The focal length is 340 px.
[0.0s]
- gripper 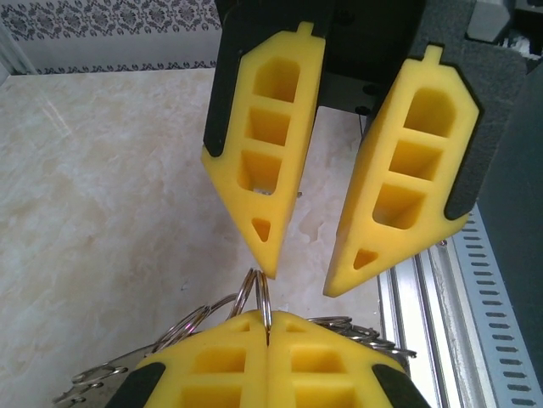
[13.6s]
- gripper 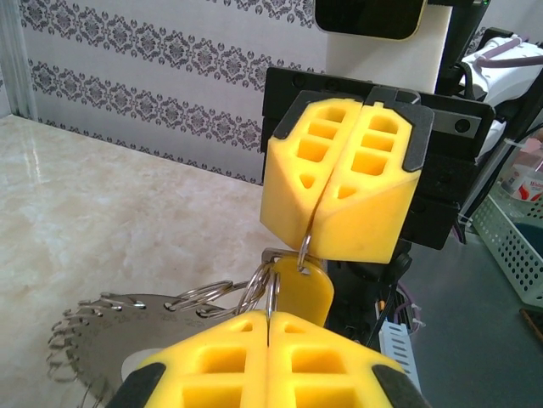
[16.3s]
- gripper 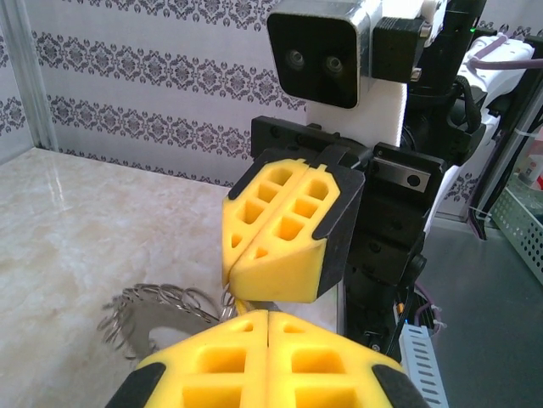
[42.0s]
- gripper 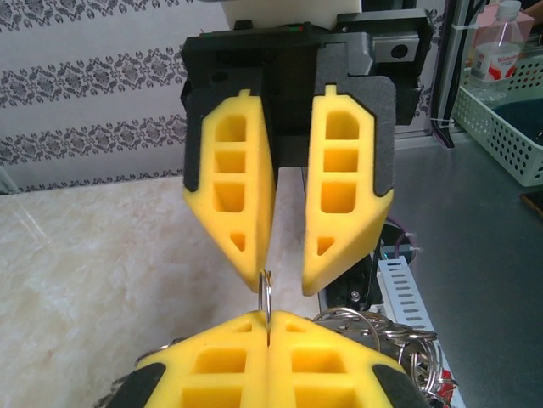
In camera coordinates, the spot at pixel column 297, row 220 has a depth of 56.2 cm.
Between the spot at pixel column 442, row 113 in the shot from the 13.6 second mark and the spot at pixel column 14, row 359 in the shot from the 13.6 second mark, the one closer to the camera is the spot at pixel column 442, row 113 in the shot from the 13.6 second mark.
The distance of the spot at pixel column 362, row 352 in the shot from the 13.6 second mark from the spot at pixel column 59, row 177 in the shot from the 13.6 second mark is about 64.1 cm.
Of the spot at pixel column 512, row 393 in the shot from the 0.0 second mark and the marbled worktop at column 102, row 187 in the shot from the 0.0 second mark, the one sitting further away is the marbled worktop at column 102, row 187 in the shot from the 0.0 second mark.
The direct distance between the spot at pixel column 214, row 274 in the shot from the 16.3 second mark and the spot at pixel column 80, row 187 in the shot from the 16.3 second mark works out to 35.4 cm.
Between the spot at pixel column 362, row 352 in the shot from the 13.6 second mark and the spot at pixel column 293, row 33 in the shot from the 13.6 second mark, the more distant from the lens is the spot at pixel column 293, row 33 in the shot from the 13.6 second mark.
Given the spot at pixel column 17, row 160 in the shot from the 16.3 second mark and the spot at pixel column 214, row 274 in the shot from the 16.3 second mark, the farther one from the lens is the spot at pixel column 17, row 160 in the shot from the 16.3 second mark.
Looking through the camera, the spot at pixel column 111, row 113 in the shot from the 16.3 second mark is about 76.7 cm away.
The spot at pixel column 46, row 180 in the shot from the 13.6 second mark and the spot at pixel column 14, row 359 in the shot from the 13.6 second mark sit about 33.2 cm from each other.
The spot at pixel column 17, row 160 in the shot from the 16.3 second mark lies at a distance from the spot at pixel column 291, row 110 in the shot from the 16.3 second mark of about 59.4 cm.
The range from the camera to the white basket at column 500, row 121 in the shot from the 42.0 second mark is 55.6 cm.
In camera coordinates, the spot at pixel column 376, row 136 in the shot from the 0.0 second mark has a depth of 8.5 cm.
